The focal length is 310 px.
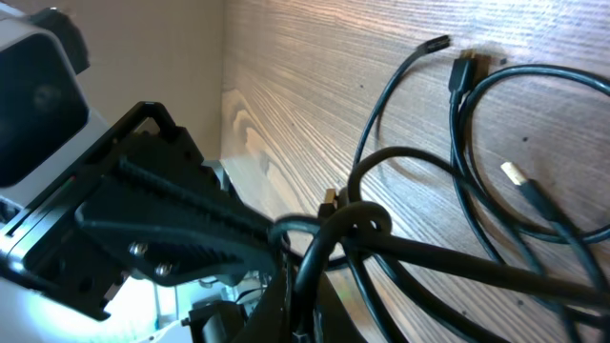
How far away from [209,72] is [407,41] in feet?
1.918

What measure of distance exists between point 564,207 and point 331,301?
0.163 m

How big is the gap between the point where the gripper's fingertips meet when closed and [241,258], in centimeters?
3.7

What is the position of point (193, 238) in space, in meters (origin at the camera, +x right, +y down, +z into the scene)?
(-0.041, 0.026, 0.117)

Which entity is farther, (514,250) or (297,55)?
(297,55)

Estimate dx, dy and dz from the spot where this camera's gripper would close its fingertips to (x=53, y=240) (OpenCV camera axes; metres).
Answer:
(-0.092, -0.009, 0.019)

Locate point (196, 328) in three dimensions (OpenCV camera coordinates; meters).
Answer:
(-0.125, 0.188, 0.365)

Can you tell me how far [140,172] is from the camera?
0.423ft

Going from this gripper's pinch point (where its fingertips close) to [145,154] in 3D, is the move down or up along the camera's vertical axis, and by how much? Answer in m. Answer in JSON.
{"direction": "up", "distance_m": 0.042}

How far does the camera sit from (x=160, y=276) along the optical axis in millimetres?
142

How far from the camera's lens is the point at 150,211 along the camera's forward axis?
119mm

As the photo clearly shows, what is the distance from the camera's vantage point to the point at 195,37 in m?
0.679

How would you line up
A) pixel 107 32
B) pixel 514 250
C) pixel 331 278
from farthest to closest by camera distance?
pixel 107 32 → pixel 331 278 → pixel 514 250

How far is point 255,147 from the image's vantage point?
58.8 cm

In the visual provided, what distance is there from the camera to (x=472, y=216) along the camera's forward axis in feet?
0.687

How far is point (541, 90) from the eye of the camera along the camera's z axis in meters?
0.167

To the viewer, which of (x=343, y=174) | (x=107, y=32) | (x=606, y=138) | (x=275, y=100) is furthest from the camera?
(x=107, y=32)

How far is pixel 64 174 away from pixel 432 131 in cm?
22.7

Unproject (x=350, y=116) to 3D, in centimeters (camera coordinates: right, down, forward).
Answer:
(5.0, -5.6, 32.1)

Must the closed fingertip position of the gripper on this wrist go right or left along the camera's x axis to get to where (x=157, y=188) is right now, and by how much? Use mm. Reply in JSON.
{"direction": "left", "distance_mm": 60}

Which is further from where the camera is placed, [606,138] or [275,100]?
[275,100]

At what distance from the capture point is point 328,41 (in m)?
0.340

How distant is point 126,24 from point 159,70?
0.347ft

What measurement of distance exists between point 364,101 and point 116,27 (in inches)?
22.62

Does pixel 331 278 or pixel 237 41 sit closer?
pixel 331 278

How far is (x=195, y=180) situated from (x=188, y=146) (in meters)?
0.057

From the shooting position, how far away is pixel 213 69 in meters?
0.727
